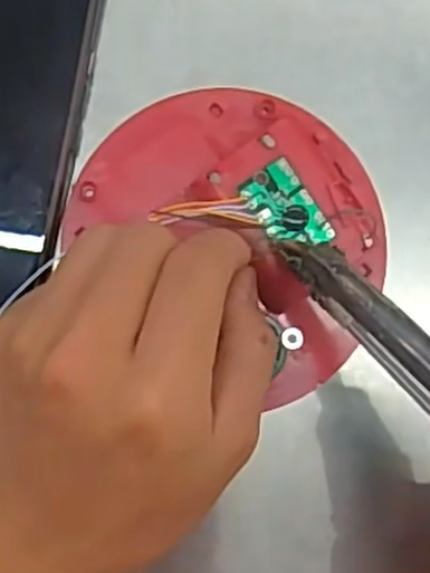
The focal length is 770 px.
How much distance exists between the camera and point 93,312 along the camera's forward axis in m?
0.225

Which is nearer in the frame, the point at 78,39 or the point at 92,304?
the point at 92,304

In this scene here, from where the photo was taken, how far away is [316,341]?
0.293 m

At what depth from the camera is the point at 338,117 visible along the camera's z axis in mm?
310

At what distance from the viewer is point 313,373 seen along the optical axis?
0.960ft

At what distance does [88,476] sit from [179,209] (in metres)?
0.103

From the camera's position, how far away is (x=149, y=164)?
0.298 meters

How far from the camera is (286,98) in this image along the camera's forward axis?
0.306 m

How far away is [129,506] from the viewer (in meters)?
0.226

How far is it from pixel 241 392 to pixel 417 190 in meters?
0.120

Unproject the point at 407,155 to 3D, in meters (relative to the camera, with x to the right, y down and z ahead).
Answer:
(0.076, -0.051, 0.316)

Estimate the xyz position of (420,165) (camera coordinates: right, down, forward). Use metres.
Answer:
(0.081, -0.048, 0.317)

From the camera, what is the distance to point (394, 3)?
31.8 cm

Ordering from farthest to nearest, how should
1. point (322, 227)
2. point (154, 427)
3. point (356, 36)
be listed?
point (356, 36)
point (322, 227)
point (154, 427)

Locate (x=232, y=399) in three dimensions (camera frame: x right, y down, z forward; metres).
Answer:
(0.006, 0.037, 0.250)

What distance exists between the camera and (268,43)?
0.309 m

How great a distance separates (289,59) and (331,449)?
0.189 metres

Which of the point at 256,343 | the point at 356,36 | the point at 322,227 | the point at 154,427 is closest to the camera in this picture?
the point at 154,427

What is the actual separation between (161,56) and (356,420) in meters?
0.191

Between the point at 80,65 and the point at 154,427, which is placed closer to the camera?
the point at 154,427

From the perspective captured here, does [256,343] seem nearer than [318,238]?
Yes

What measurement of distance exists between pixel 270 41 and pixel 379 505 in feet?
0.702

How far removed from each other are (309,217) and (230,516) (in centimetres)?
40.4
